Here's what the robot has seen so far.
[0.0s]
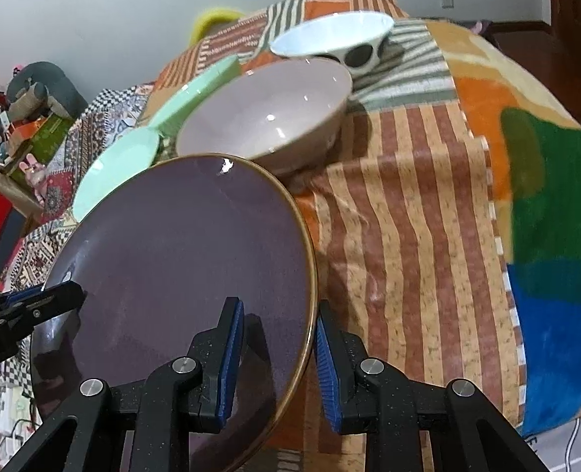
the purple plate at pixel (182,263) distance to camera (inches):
6.1
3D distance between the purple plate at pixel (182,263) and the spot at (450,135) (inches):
8.2
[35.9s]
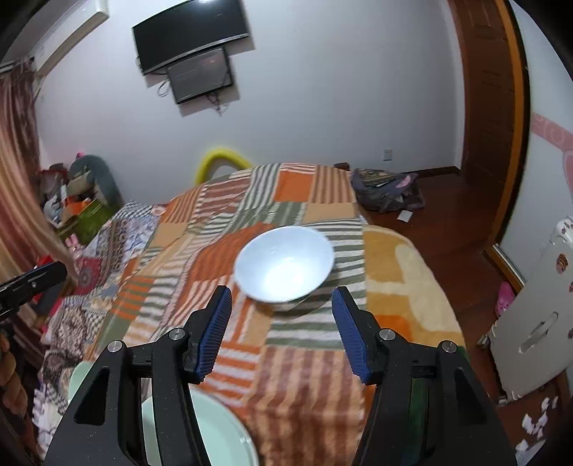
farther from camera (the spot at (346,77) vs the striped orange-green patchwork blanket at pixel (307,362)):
spot at (346,77)
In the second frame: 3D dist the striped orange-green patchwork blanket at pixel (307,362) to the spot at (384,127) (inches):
66.9
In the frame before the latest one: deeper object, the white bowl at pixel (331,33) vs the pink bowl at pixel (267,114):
white bowl
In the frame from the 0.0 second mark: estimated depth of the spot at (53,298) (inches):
5.7
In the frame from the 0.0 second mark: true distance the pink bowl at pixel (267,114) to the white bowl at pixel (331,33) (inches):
6.7
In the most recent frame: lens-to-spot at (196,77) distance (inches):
40.3
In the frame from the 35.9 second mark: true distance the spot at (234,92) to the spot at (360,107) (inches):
34.1
